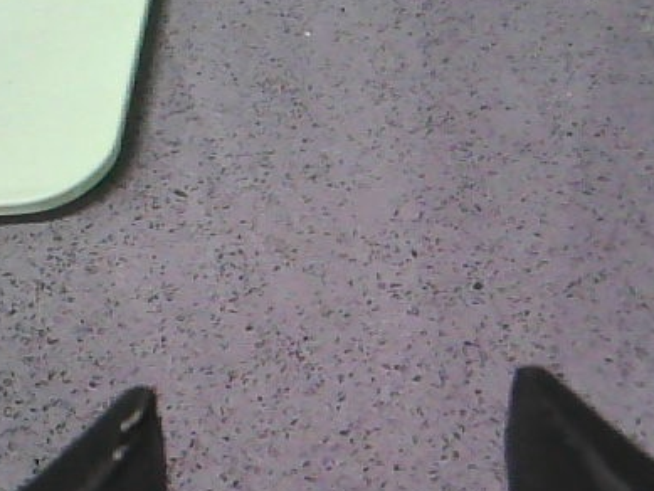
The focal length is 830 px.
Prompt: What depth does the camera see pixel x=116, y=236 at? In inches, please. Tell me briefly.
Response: From the lens, pixel x=116, y=236 is about 12.7 inches away.

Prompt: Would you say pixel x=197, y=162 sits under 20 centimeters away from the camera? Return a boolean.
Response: False

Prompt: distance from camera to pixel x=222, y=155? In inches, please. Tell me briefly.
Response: From the viewpoint of this photo, pixel x=222, y=155 is 13.6 inches away.

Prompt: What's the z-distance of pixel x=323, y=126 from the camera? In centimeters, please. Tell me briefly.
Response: From the viewpoint of this photo, pixel x=323, y=126 is 35.3 centimeters away.

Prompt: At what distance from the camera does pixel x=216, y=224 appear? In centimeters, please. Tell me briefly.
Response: The camera is separated from pixel x=216, y=224 by 32.2 centimeters.

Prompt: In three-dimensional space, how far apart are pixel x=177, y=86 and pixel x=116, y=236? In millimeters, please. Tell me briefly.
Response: Pixel x=177, y=86 and pixel x=116, y=236 sit about 89 millimeters from each other.

